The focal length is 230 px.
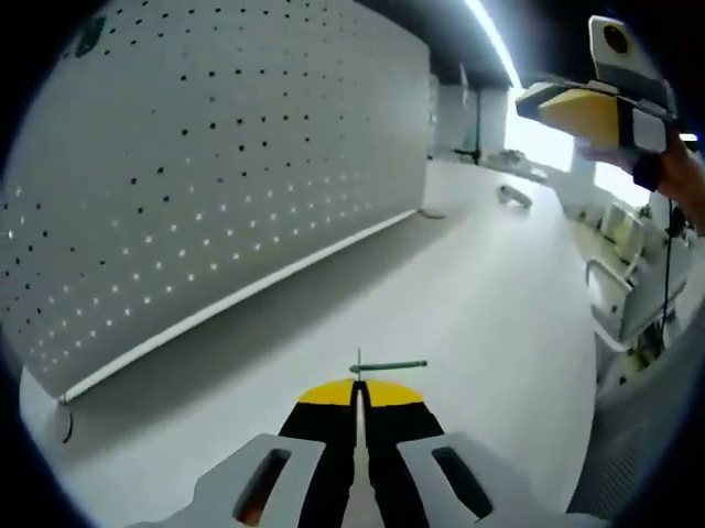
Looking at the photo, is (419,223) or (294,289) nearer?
(294,289)

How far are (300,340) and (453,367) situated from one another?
0.422ft

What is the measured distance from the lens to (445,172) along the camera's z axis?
1.003m

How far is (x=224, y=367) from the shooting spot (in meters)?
0.158

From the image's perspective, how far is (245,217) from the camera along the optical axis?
0.206m

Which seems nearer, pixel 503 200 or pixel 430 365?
pixel 430 365

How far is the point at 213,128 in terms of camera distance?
0.475 feet

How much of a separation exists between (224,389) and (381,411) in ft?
0.446

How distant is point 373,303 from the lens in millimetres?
232

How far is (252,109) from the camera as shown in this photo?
6.40 inches

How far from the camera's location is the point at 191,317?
0.192 metres

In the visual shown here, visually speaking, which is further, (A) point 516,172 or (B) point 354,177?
(A) point 516,172

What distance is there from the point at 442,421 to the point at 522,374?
3.39 inches

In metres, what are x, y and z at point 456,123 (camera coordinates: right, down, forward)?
(2.023, -2.909, 3.714)

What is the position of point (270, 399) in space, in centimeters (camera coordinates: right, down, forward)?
(-6.0, 9.3, 14.0)

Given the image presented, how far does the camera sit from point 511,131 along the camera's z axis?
3.378 m

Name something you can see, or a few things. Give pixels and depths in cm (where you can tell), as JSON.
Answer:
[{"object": "white table", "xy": [485, 286], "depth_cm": 25.1}, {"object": "thin metal hook", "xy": [388, 365]}, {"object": "white perforated mounting plate", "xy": [220, 164], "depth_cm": 16.6}]

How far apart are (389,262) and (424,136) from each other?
0.282 meters
